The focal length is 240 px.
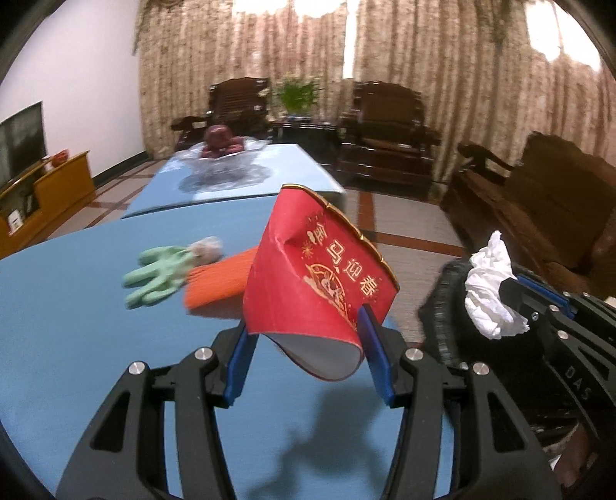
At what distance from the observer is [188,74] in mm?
2126

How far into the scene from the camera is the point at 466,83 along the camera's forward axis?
1639 millimetres

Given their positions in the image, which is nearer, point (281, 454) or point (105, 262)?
point (281, 454)

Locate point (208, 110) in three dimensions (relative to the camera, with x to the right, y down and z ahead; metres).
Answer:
(-1.166, -1.649, 2.216)

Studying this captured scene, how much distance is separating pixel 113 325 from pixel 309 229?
0.292m

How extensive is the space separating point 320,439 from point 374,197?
1776 millimetres

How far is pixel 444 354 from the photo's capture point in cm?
18.4

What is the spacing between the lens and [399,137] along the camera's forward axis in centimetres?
200.6

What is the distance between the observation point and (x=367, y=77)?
1.928 meters

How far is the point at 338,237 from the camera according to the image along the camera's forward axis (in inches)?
4.82

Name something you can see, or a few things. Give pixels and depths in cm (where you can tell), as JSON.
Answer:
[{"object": "crumpled red paper cup", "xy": [315, 277], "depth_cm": 9.1}, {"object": "green glove", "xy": [158, 273], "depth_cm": 28.2}, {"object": "blue table", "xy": [77, 346]}, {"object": "tissue", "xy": [491, 292]}]

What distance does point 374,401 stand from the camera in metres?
0.179

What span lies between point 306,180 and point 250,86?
2.256m

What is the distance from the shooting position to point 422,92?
6.133 ft

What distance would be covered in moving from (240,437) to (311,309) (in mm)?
162

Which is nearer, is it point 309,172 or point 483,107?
point 309,172

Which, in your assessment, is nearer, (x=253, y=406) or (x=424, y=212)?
(x=253, y=406)

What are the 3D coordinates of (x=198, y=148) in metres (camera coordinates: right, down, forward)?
(-0.328, -0.311, 0.601)
